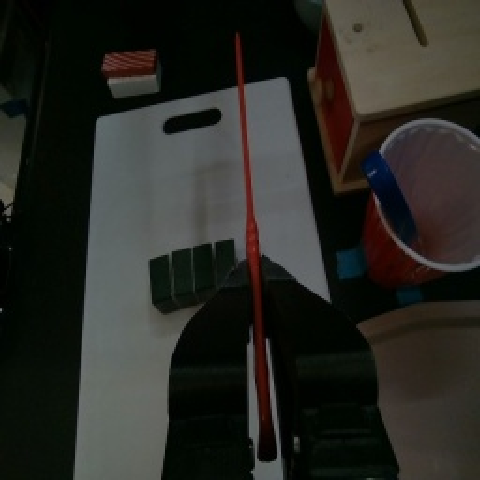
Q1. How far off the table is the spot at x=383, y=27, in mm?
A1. 108 millimetres.

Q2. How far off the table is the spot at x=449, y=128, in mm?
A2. 104 millimetres.

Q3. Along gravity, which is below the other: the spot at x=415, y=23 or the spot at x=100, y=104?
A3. The spot at x=100, y=104.

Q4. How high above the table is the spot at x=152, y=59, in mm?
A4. 36 millimetres.

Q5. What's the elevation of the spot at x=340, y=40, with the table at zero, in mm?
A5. 107 millimetres.

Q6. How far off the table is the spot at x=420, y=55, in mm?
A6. 107 millimetres.

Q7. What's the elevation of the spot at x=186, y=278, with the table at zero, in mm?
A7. 37 millimetres.

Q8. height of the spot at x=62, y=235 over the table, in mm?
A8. 0 millimetres.

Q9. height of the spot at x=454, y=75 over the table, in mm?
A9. 107 millimetres.

